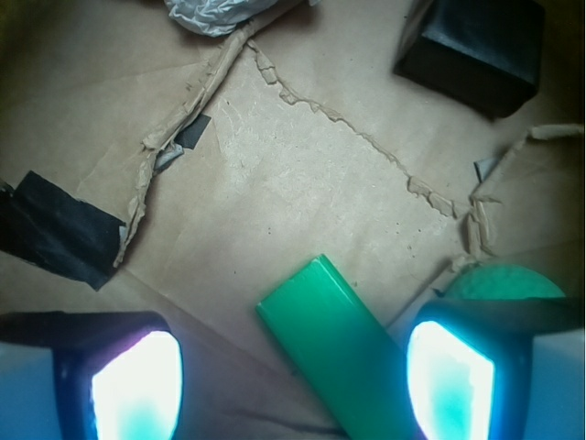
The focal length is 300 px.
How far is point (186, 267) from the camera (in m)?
0.108
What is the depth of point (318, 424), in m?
0.108
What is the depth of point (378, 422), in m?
0.093
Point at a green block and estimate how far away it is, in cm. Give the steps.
Position in the image: (322, 324)
Edges: (313, 386), (385, 332)
Size in the image = sqrt((385 - 313)^2 + (386 - 332)^2) = 90 px
Real size ≈ 2.9 cm
Distance from the camera = focal length * real size / size in the image = 300 * 2.9 / 90 = 9.7 cm
